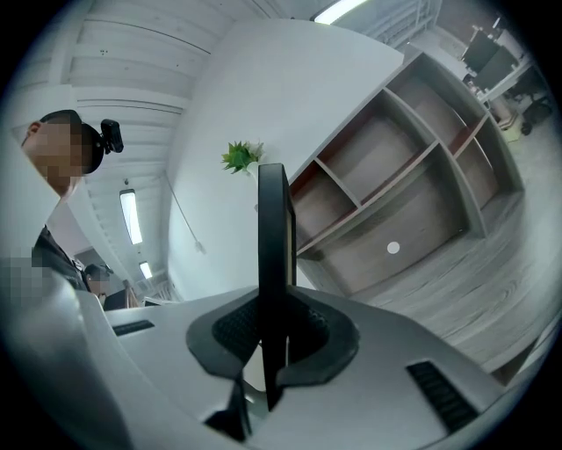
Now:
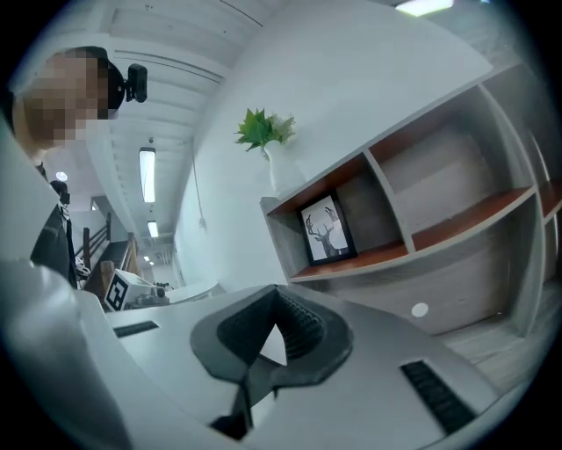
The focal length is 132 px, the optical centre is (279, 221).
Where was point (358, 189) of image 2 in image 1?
[316, 183]
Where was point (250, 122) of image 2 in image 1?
[234, 153]
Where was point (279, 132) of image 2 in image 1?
[255, 155]
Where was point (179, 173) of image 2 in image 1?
[159, 208]
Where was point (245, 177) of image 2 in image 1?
[232, 194]
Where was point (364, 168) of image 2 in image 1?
[318, 168]
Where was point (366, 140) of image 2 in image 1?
[314, 149]
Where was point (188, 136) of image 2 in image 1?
[161, 170]
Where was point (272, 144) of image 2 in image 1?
[252, 164]
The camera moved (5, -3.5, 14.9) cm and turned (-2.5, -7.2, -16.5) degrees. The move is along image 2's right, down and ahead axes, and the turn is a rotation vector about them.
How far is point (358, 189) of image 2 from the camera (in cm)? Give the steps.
In image 1: (316, 183)
Lens distortion: too large to triangulate
Estimated depth ≈ 33.3 cm
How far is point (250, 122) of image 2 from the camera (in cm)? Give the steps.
In image 1: (234, 153)
Lens distortion: too large to triangulate
Estimated depth ≈ 35.2 cm
